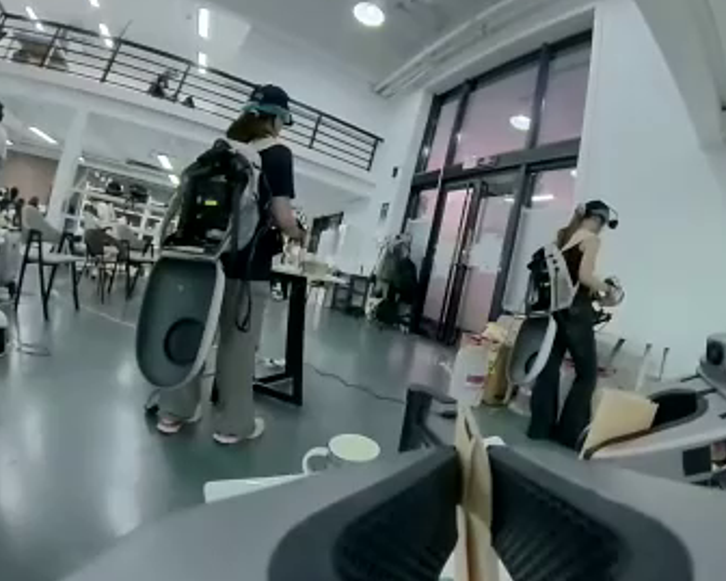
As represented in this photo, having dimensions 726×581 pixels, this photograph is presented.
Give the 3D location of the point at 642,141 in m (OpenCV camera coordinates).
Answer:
(2.340, -1.375, 1.994)

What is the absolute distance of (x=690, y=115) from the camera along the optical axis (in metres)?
1.332

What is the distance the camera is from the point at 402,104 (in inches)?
246.11

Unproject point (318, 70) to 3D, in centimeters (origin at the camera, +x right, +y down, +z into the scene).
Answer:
(-109.8, -428.6, 597.6)

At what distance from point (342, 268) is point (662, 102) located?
568.0 centimetres

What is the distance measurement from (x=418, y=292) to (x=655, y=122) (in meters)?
4.017

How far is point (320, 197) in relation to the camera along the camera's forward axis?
7.205 m

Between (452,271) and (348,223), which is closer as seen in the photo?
(452,271)

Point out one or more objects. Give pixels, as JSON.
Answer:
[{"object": "box", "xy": [476, 573]}]

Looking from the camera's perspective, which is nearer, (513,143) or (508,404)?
(508,404)

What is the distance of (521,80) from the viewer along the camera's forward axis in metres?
3.903

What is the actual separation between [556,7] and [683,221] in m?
3.523

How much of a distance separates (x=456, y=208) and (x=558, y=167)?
5.851 feet

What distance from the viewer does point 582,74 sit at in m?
2.974

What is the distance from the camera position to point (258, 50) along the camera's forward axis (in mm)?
5483

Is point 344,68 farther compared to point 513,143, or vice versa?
point 344,68

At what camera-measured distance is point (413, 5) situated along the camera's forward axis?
445.4 centimetres

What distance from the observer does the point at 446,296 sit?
4619mm
